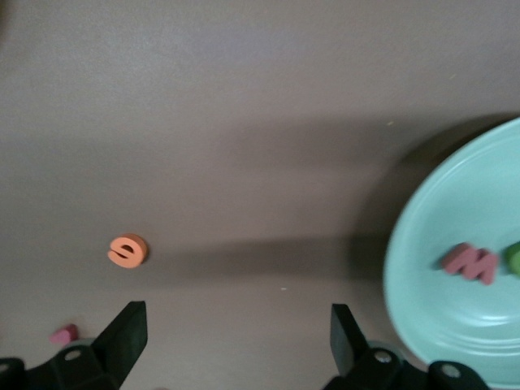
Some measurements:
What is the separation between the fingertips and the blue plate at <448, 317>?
17 centimeters.
